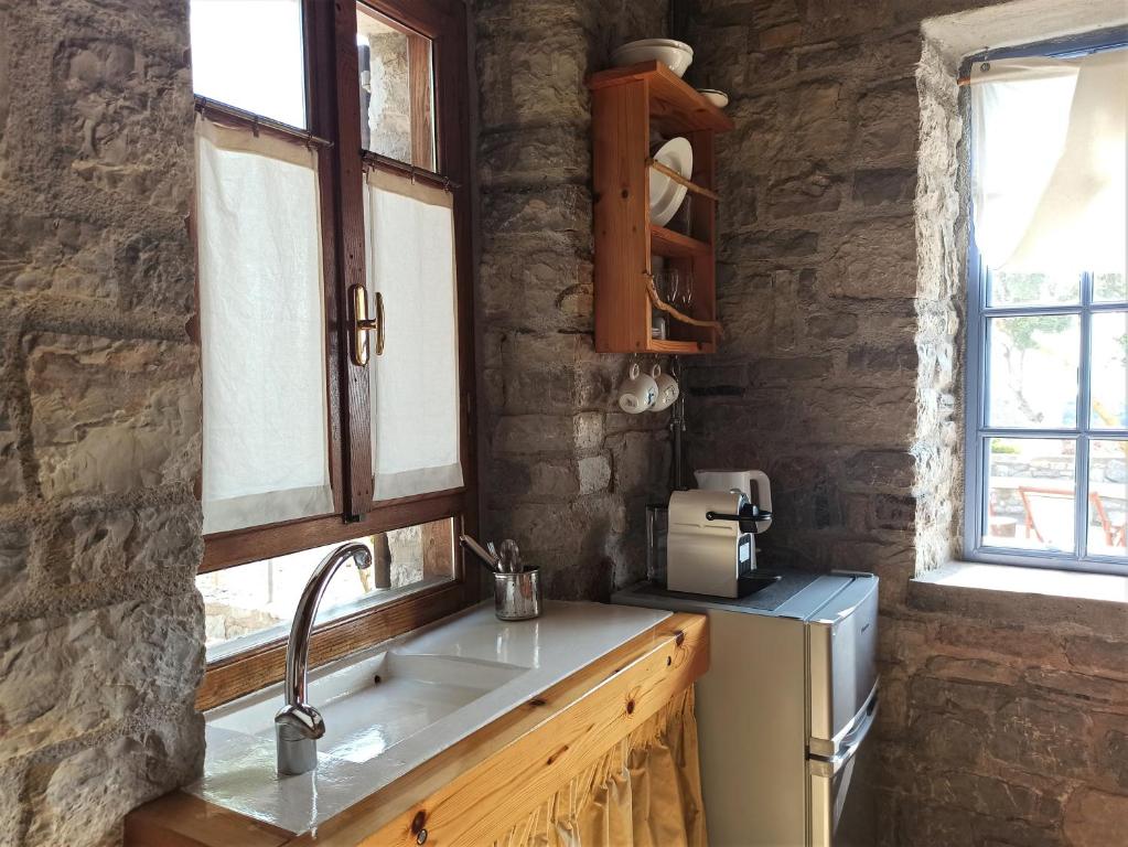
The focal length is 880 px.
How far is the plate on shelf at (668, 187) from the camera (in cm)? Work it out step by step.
Edges: (680, 136), (657, 225)
Actual size ≈ 24.5 cm
Size in pixels = sqrt((680 - 657)^2 + (225 - 136)^2) = 92 px
Distance = focal length * actual size / size in pixels = 880 * 24.5 / 92 = 234.3 cm
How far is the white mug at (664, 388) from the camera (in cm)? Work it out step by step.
Edges: (659, 363), (656, 412)
Actual size ≈ 13.4 cm
Size in pixels = sqrt((659 - 656)^2 + (412 - 363)^2) = 49 px
Distance = focal length * actual size / size in pixels = 880 * 13.4 / 49 = 240.7 cm
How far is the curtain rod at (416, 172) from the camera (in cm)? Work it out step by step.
Edges: (361, 157), (459, 188)
Actual size ≈ 23.1 cm
Size in pixels = sqrt((459 - 361)^2 + (188 - 157)^2) = 103 px
Distance = focal length * actual size / size in pixels = 880 * 23.1 / 103 = 197.4 cm
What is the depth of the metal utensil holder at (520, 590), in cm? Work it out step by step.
Edges: (524, 566), (524, 621)
Actual size ≈ 12.7 cm
Size in pixels = 621 - 566 = 55 px
Distance = focal length * actual size / size in pixels = 880 * 12.7 / 55 = 203.2 cm
